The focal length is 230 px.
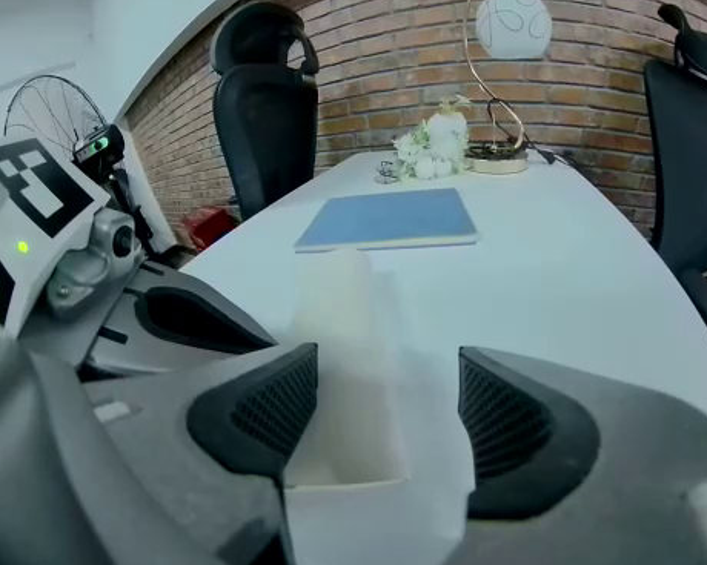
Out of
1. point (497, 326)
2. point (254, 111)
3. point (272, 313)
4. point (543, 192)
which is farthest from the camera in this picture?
point (254, 111)

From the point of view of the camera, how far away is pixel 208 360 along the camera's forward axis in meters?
0.115

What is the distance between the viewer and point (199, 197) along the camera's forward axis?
1.414 m

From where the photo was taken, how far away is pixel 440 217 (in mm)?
262

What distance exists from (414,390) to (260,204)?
1.411 feet

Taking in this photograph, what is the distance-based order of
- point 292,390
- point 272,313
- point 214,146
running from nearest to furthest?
point 292,390
point 272,313
point 214,146

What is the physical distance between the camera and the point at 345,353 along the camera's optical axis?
0.165 m

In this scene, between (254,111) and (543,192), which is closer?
(543,192)

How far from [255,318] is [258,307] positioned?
0.044 ft

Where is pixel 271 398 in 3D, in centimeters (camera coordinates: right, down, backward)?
(-2.7, 3.7, -7.3)

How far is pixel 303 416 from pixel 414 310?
0.116 meters

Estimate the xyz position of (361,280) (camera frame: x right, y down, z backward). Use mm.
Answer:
(8, -2, -216)

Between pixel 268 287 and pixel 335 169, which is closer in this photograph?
pixel 268 287

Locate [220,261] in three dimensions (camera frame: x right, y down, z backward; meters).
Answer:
(-0.184, -0.023, -0.308)

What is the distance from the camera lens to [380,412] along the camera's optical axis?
13.1cm

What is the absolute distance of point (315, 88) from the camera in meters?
0.545

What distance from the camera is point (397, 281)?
0.694 ft

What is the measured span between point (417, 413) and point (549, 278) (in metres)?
0.159

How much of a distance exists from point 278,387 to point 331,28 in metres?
0.913

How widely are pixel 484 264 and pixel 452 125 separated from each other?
29.8cm

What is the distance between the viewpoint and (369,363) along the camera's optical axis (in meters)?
0.157

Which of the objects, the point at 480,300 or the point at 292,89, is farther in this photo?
the point at 292,89

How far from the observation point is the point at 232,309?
158mm
